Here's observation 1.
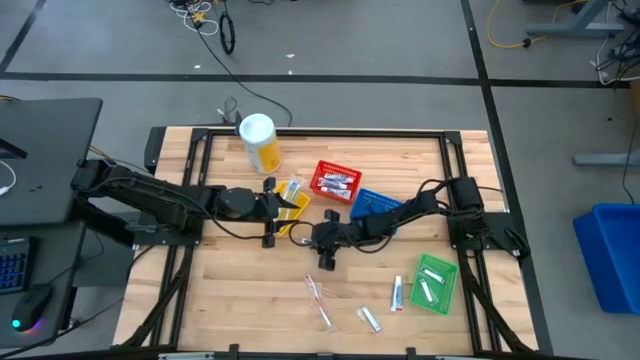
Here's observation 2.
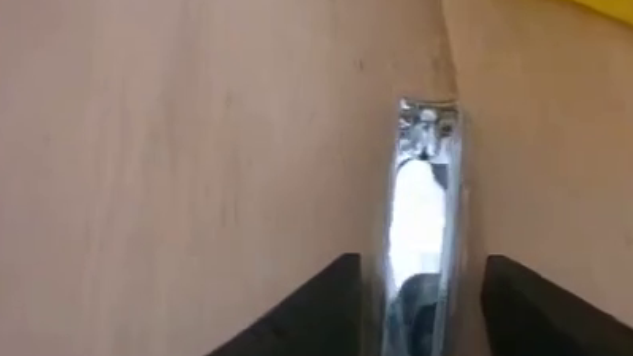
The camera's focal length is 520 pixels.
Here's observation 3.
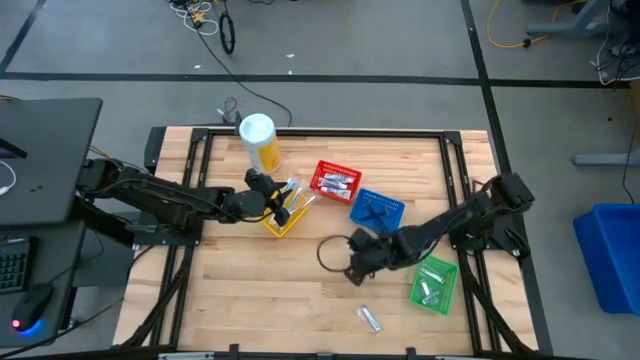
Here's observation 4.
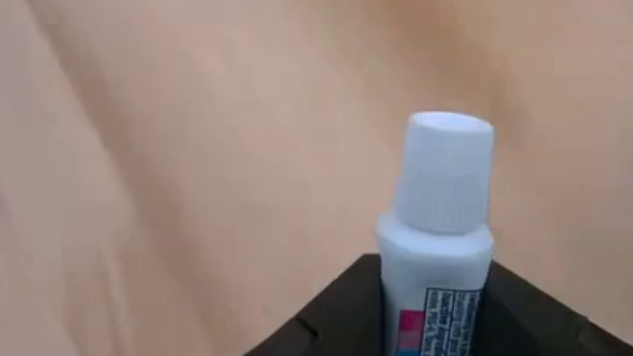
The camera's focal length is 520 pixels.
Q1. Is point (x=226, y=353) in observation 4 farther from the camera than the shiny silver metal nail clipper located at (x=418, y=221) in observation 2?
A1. Yes.

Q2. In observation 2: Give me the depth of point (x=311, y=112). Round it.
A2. 12 centimeters.

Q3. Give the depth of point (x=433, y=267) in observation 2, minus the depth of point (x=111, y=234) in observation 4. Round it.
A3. -11 centimeters.

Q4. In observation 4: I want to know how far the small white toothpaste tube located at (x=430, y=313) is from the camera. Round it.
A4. 8 centimeters.

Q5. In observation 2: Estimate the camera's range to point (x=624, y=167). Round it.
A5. 11 centimeters.

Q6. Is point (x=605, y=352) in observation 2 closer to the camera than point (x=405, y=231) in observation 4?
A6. Yes.

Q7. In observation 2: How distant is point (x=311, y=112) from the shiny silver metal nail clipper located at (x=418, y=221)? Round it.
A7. 4 centimeters.

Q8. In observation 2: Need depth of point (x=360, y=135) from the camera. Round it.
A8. 12 centimeters.

